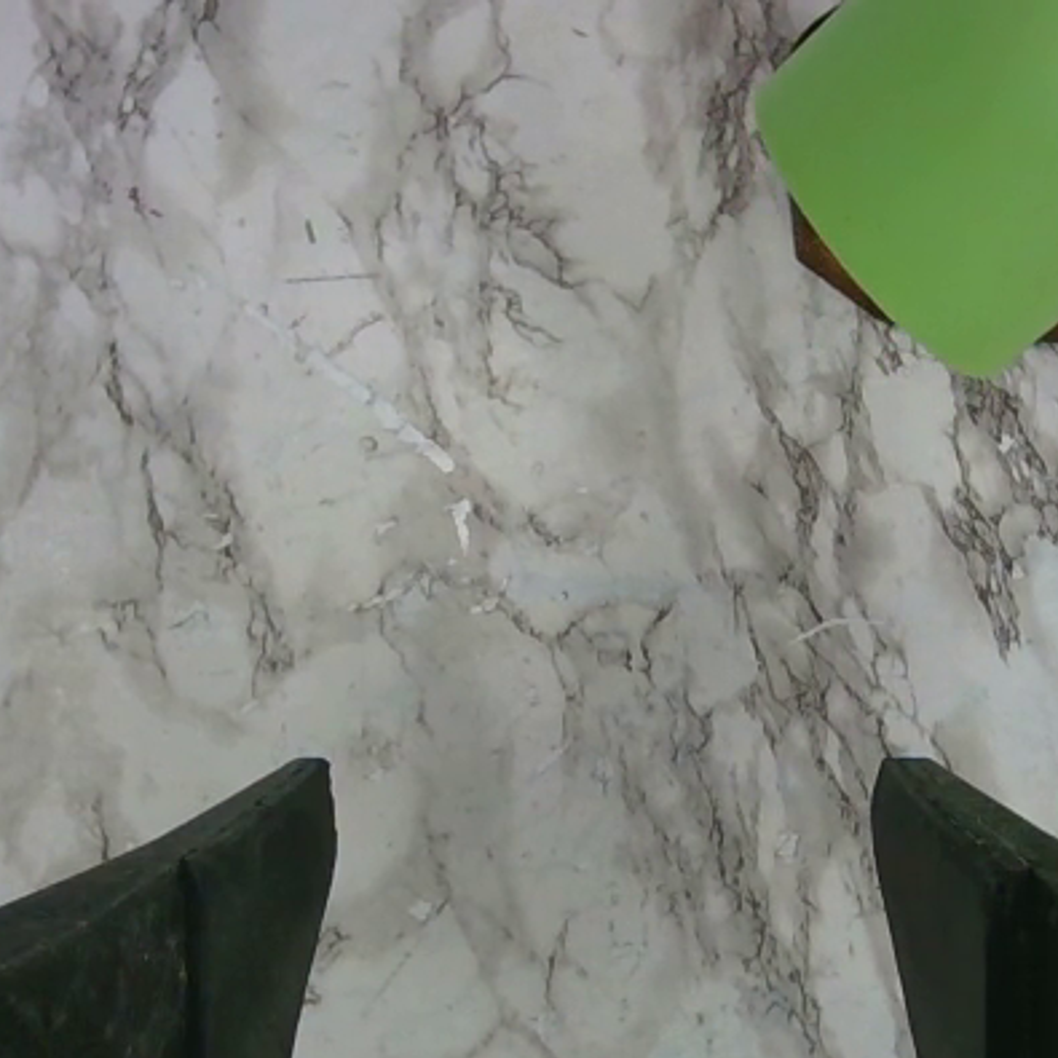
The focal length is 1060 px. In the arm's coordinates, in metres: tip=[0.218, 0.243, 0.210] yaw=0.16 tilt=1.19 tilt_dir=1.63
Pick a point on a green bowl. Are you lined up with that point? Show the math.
Green bowl: at (984, 154)
Spot straight below the gripper: (459, 882)
Offset right in the picture ≈ 0.070 m
Offset up in the picture ≈ 0.117 m
Picture right, in the arm's axes = (cos(yaw), sin(yaw)) = (cos(0.16), sin(0.16)) = (0.987, 0.159)
Picture up, in the arm's axes = (-sin(yaw), cos(yaw)) = (-0.159, 0.987)
Move = offset right × picture right + offset up × picture up = 0.070 × (0.987, 0.159) + 0.117 × (-0.159, 0.987) = (0.050, 0.127) m
Goal = tip + move = (0.218, 0.243) + (0.050, 0.127) = (0.268, 0.370) m
Length of the move = √(0.050² + 0.127²) = 0.136 m
Lined up (within 0.02 m)? 0.136 ≥ 0.02, so no
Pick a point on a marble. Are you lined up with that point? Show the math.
Marble: at (376, 395)
Spot straight below the gripper: (459, 882)
Offset right in the picture ≈ -0.036 m
Offset up in the picture ≈ 0.165 m
Picture right, in the arm's axes = (cos(yaw), sin(yaw)) = (cos(0.16), sin(0.16)) = (0.987, 0.159)
Picture up, in the arm's axes = (-sin(yaw), cos(yaw)) = (-0.159, 0.987)
Move = offset right × picture right + offset up × picture up = -0.036 × (0.987, 0.159) + 0.165 × (-0.159, 0.987) = (-0.062, 0.157) m
Goal = tip + move = (0.218, 0.243) + (-0.062, 0.157) = (0.156, 0.400) m
Length of the move = √((-0.062)² + 0.157²) = 0.169 m
Lined up (within 0.02 m)? 0.169 ≥ 0.02, so no
